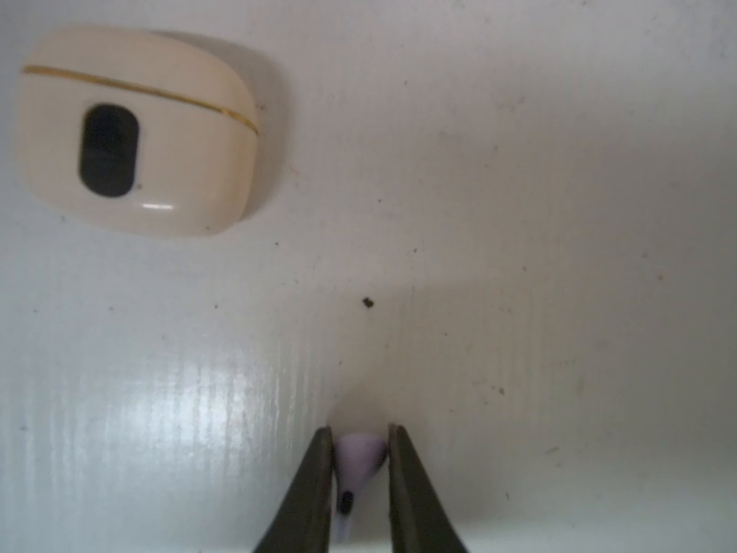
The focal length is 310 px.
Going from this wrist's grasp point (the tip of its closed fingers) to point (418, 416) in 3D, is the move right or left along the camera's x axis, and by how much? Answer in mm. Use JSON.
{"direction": "right", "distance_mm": 19}

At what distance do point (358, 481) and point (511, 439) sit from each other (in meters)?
0.052

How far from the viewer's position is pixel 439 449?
103 millimetres

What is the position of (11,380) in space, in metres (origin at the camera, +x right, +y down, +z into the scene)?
(-0.102, 0.028, 0.085)

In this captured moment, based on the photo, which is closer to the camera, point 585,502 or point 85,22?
point 85,22

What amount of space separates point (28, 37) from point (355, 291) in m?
0.114

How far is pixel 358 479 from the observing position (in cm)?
9.7

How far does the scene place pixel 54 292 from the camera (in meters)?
0.085

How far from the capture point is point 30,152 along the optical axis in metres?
0.068

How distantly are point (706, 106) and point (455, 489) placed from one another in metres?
0.147

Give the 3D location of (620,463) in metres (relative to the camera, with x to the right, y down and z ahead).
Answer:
(0.086, 0.059, 0.110)

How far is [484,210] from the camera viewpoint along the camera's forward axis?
3.96 inches

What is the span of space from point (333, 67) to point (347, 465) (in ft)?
0.372

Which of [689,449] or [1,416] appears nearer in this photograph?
[1,416]

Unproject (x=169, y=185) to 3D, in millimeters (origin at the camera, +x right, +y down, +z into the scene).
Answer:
(-47, -20, 70)

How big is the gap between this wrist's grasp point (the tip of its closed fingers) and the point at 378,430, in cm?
0.8

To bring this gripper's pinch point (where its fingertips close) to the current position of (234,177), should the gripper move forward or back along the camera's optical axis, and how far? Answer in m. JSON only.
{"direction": "back", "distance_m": 0.020}

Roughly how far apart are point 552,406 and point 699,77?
0.377ft

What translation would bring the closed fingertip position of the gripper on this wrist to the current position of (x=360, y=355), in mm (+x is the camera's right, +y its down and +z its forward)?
(0, -26, 3)

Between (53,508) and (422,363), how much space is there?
0.382 ft

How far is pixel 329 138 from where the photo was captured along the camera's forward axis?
93 mm

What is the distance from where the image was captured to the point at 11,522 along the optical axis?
8.7 cm

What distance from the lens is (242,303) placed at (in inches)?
3.64

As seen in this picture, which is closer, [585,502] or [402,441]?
[402,441]

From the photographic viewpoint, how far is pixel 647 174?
0.106 meters
